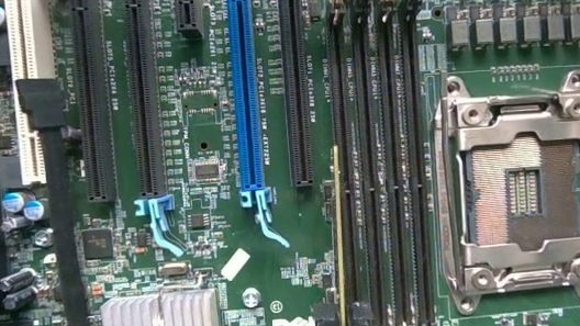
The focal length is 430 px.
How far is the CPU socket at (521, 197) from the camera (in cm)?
18.6
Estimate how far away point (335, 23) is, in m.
0.18
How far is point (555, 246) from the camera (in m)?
0.19
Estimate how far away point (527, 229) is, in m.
0.19
